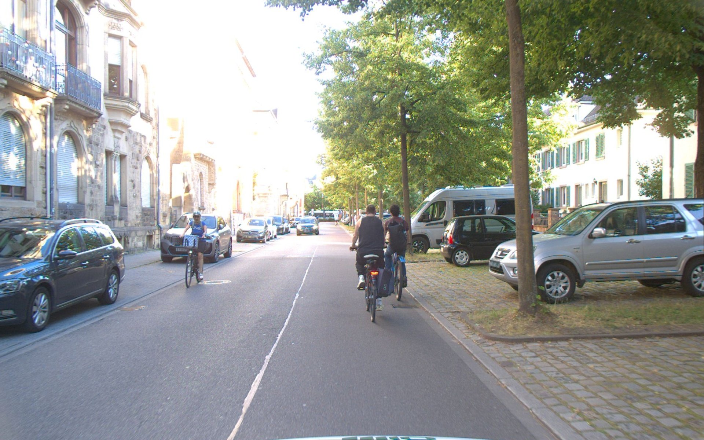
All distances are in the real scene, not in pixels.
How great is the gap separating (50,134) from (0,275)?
9797 millimetres

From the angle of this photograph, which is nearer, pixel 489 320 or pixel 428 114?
pixel 489 320

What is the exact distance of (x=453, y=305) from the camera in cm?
1031

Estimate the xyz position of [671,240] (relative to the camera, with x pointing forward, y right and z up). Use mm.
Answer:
(10281, 5454, -403)

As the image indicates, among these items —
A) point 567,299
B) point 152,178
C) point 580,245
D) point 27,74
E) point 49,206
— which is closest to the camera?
point 567,299

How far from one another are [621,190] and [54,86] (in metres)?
29.0

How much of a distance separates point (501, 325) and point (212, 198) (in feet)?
109

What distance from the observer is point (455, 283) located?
1332cm

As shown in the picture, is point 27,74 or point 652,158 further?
point 652,158

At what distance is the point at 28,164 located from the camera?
15686mm

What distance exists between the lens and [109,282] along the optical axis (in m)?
10.7

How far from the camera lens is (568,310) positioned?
28.3 feet

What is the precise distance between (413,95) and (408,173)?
8.67 ft

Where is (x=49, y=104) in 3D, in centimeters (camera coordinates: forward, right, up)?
(1594, -830, 287)

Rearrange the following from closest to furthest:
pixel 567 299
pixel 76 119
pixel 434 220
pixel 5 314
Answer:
pixel 5 314, pixel 567 299, pixel 76 119, pixel 434 220

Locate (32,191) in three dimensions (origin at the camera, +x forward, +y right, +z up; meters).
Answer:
(15.72, -8.63, 0.62)

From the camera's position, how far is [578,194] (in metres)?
39.1

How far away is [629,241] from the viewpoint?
1022cm

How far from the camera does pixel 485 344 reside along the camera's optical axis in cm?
720

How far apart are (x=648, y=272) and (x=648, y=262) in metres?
0.16

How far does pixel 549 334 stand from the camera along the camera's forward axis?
7.27 metres

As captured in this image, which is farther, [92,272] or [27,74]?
[27,74]

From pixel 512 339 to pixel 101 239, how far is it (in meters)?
7.45
